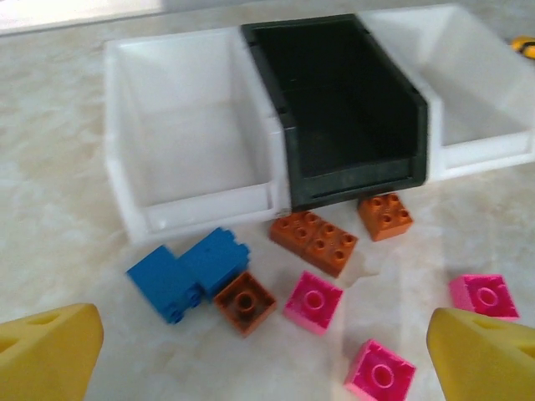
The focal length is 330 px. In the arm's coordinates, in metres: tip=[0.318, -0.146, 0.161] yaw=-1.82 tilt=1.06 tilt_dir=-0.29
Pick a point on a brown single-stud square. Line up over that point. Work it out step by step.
Brown single-stud square: at (244, 303)
Where the gripper would land: (248, 383)
Offset right in the picture ~ -0.004 m
Offset up in the picture ~ 0.048 m
Picture right, in the arm's axes = (cos(yaw), sin(yaw)) = (cos(-1.82), sin(-1.82)) = (-0.247, -0.969)
Picture up, in the arm's axes = (-sin(yaw), cos(yaw)) = (0.969, -0.247)
Move = offset right * picture right + offset up * picture up = -0.004 * (-0.247, -0.969) + 0.048 * (0.969, -0.247) = (0.048, -0.008) m
Target = tip + move = (0.318, -0.146) + (0.048, -0.008) = (0.366, -0.154) m
Length of the move = sqrt(0.048**2 + (-0.008)**2) = 0.049 m
Lined up already (within 0.02 m)? 0.049 >= 0.02, so no
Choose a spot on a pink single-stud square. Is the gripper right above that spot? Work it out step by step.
Pink single-stud square: at (313, 302)
Where the gripper would land: (248, 383)
Offset right in the picture ~ 0.044 m
Offset up in the picture ~ 0.048 m
Picture right, in the arm's axes = (cos(yaw), sin(yaw)) = (cos(-1.82), sin(-1.82)) = (-0.247, -0.969)
Picture up, in the arm's axes = (-sin(yaw), cos(yaw)) = (0.969, -0.247)
Move = offset right * picture right + offset up * picture up = 0.044 * (-0.247, -0.969) + 0.048 * (0.969, -0.247) = (0.036, -0.054) m
Target = tip + move = (0.318, -0.146) + (0.036, -0.054) = (0.354, -0.200) m
Length of the move = sqrt(0.036**2 + (-0.054)**2) = 0.065 m
Lined up (within 0.02 m)? 0.065 >= 0.02, so no
